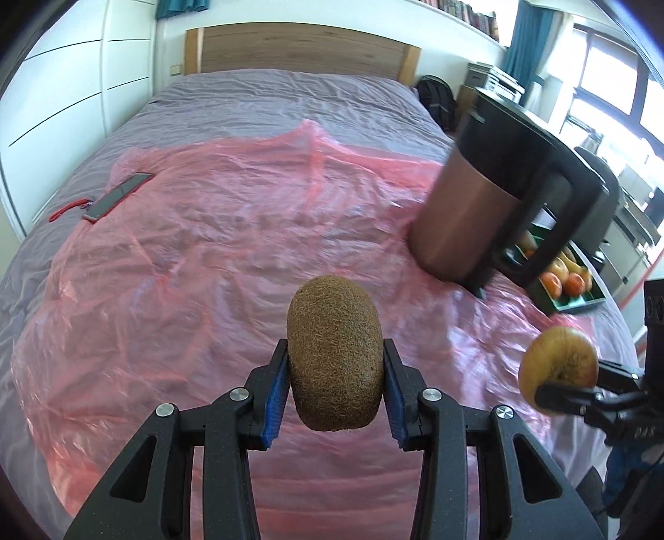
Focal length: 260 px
depth reading for the spot at pixel (210,413): 6.6 centimeters.
the spot at pixel (458,193) depth from viewpoint: 24.4 centimeters.
the spot at pixel (224,88) distance to camera: 89.3 centimeters.
the spot at pixel (228,178) camera range: 35.0 centimeters.
closer to viewer the spot at pixel (128,288) vs the spot at pixel (339,62): The spot at pixel (128,288).
the spot at pixel (222,322) distance from lens: 20.9 centimeters.
